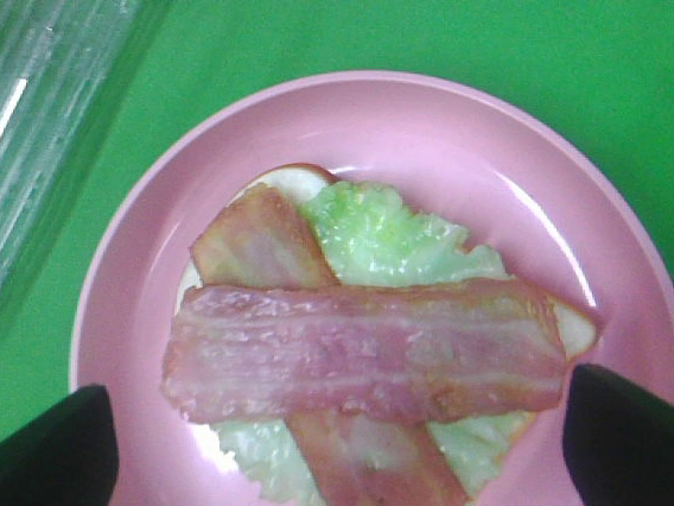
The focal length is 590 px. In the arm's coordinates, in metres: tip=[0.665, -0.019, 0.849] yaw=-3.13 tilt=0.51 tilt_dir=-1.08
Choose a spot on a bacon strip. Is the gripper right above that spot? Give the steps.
Bacon strip: pixel (445, 350)
Where the gripper would land: (382, 376)
Offset right in the image ≈ 0.020 m
Offset up in the image ≈ 0.009 m
Image right, in the arm's axes = (cos(yaw), sin(yaw)) = (cos(-3.13), sin(-3.13)) = (-1.000, -0.012)
Image up, in the arm's axes = (-sin(yaw), cos(yaw)) = (0.012, -1.000)
Move = offset right × image right + offset up × image up = 0.020 × (-1.000, -0.012) + 0.009 × (0.012, -1.000) = (-0.020, -0.009) m
Goal = tip + move = (0.665, -0.019) + (-0.020, -0.009) = (0.645, -0.028) m
Distance to move = √((-0.020)² + (-0.009)²) = 0.022 m
Lined up (within 0.02 m)? 0.022 ≥ 0.02, so no
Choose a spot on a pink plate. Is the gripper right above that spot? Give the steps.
Pink plate: pixel (469, 159)
Where the gripper would land: (382, 376)
Offset right in the image ≈ 0.029 m
Offset up in the image ≈ 0.074 m
Image right, in the arm's axes = (cos(yaw), sin(yaw)) = (cos(-3.13), sin(-3.13)) = (-1.000, -0.012)
Image up, in the arm's axes = (-sin(yaw), cos(yaw)) = (0.012, -1.000)
Move = offset right × image right + offset up × image up = 0.029 × (-1.000, -0.012) + 0.074 × (0.012, -1.000) = (-0.028, -0.074) m
Goal = tip + move = (0.665, -0.019) + (-0.028, -0.074) = (0.637, -0.093) m
Distance to move = √((-0.028)² + (-0.074)²) = 0.079 m
Lined up (within 0.02 m)? 0.079 ≥ 0.02, so no
